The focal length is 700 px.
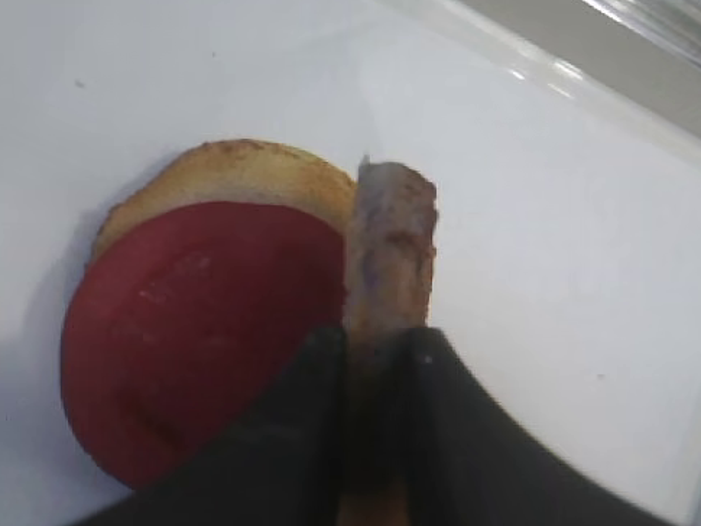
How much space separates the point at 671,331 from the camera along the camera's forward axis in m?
0.247

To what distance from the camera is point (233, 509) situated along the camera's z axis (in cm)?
6.5

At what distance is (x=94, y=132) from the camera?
202mm

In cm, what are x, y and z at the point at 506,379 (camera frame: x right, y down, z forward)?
(5.1, 3.8, 23.2)

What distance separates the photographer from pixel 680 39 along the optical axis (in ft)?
0.700

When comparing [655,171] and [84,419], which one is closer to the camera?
[84,419]

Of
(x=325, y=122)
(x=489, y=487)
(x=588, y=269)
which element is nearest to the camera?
(x=489, y=487)

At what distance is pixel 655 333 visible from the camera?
0.806ft

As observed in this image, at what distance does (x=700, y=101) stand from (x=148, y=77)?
0.179 m

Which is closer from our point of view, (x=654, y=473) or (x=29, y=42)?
(x=29, y=42)

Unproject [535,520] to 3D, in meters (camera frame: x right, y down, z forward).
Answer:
(0.016, 0.022, 0.062)

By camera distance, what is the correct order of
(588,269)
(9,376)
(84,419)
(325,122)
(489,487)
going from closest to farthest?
(489,487) < (84,419) < (9,376) < (325,122) < (588,269)

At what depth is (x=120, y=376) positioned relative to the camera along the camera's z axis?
6.91 inches

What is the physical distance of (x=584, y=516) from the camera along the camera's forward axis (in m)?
0.063

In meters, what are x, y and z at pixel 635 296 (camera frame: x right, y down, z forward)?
(0.099, 0.012, 0.244)

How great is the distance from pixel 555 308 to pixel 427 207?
123 mm

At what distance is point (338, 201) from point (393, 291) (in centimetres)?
7.8

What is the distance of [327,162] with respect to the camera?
0.668 ft

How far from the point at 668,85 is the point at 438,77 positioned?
0.078m

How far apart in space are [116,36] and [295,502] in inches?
6.82

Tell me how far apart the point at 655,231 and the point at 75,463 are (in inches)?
7.86

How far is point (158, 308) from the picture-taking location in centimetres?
17.7

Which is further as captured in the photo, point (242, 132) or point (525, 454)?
point (242, 132)
